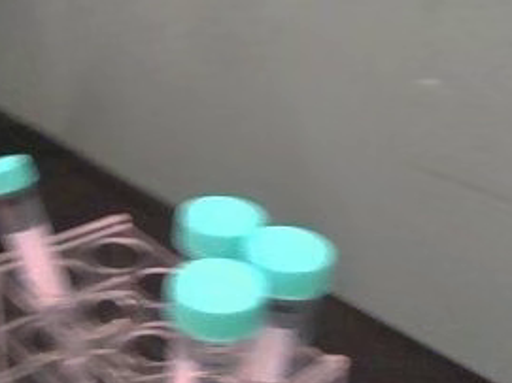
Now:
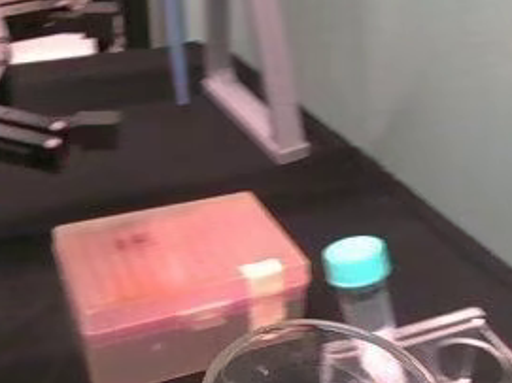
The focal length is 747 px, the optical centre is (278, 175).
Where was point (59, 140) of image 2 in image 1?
out of view
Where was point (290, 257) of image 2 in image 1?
out of view
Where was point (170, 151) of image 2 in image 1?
out of view
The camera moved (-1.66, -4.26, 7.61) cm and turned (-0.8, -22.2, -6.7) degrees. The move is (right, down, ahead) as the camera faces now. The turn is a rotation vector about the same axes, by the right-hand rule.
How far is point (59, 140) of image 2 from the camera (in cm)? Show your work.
Match in image 1: out of view, so can't triangulate
Estimated depth: about 32.4 cm
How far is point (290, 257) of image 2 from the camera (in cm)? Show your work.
Match in image 1: out of view, so can't triangulate
Estimated depth: about 38.7 cm
